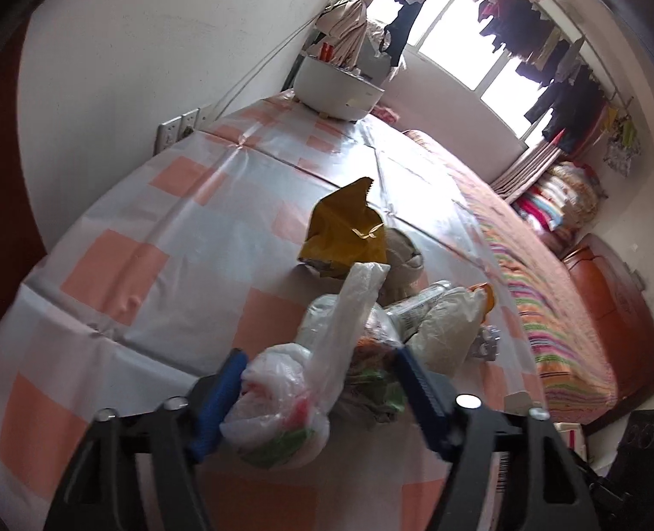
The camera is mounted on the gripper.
- Next: the crumpled yellow foil snack wrapper at (348, 230) or the crumpled white plastic bag at (446, 329), which is closer to the camera?
= crumpled white plastic bag
- Next: the surface at (411, 346) or the surface at (379, 502), which is closer to the camera?
= surface at (379, 502)
- Next: the surface at (496, 235) or the surface at (423, 282), which is closer to the camera?
= surface at (423, 282)
- Next: the surface at (414, 104) or the surface at (200, 320), which is closer to the camera?
= surface at (200, 320)
- Looking at this photo, what's the depth of the surface at (187, 330)? I need it in cm.
= 12
- Measure the straight-line distance from the crumpled yellow foil snack wrapper at (348, 230) to the crumpled white plastic bag at (446, 329). I need it in cm.
= 9
- Can you estimate how far the surface at (200, 320) is from the surface at (423, 282)? I need it in cm.
= 21
